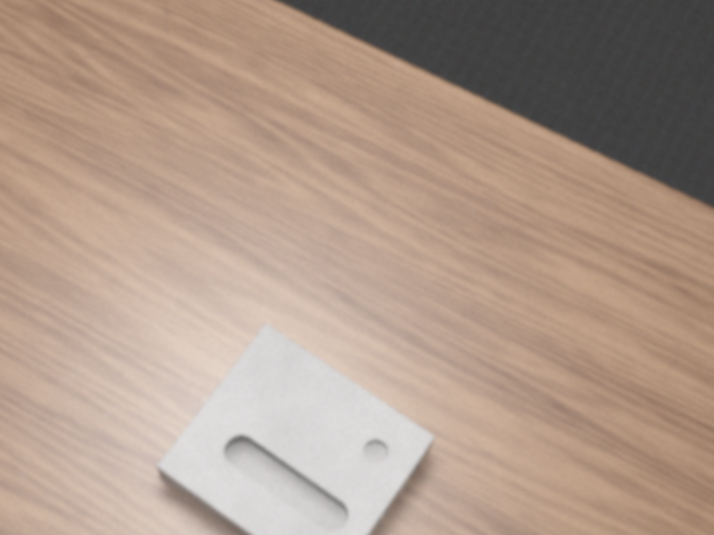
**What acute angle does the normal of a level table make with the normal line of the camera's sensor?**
23°

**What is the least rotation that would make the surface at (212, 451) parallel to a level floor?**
0°

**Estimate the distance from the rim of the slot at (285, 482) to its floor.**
0.4 inches

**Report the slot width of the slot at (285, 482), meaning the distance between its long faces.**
0.4 inches

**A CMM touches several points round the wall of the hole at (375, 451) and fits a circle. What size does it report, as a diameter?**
0.3 inches

